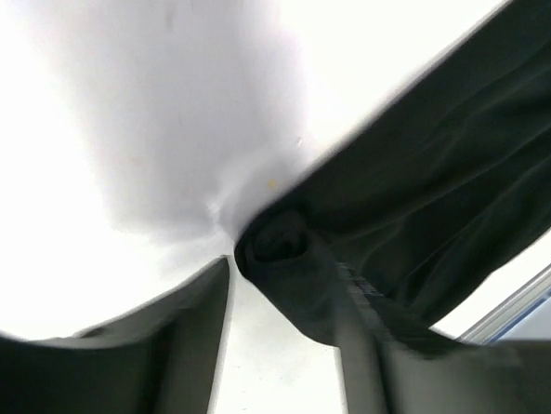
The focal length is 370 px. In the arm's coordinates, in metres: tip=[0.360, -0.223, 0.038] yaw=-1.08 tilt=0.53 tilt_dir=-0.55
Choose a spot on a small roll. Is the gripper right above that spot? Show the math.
Small roll: at (275, 243)
Where the gripper would land: (255, 230)
Error right in the image ≈ 0.008 m
Error up in the image ≈ -0.006 m
Image right, in the arm's axes = (cos(yaw), sin(yaw)) = (cos(-1.08), sin(-1.08)) = (0.471, -0.882)
Image up, in the arm's axes = (-sin(yaw), cos(yaw)) = (0.882, 0.471)
Move = error right × image right + error up × image up = 0.008 × (0.471, -0.882) + (-0.006) × (0.882, 0.471) = (-0.002, -0.010) m
Goal = tip + move = (0.360, -0.223) + (-0.002, -0.010) = (0.358, -0.233) m
Length of the move = √((-0.002)² + (-0.010)²) = 0.010 m
Lined up (within 0.02 m)? 0.010 < 0.02, so yes
